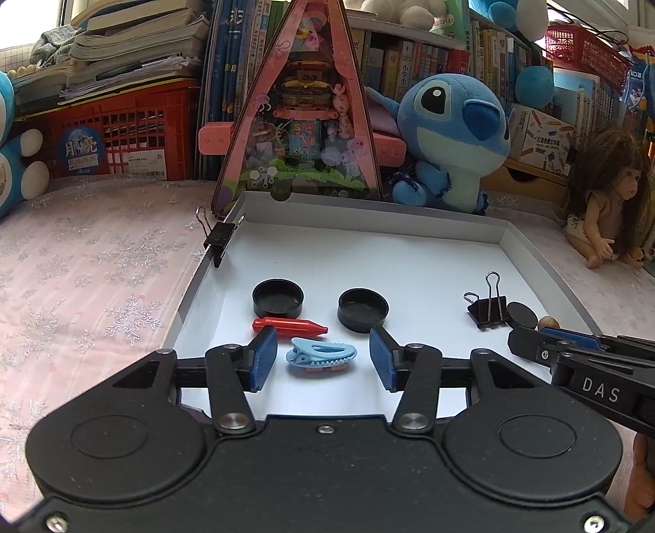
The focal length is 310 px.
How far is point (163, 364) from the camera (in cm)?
8.2
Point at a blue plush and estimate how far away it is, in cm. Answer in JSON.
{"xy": [450, 135], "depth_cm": 28.1}
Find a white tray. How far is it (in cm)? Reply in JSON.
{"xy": [368, 213], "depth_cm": 30.4}
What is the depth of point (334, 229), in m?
0.308
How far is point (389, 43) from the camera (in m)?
0.351
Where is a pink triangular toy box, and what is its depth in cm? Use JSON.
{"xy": [298, 122], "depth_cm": 28.5}
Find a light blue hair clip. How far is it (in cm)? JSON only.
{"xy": [321, 356], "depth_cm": 16.0}
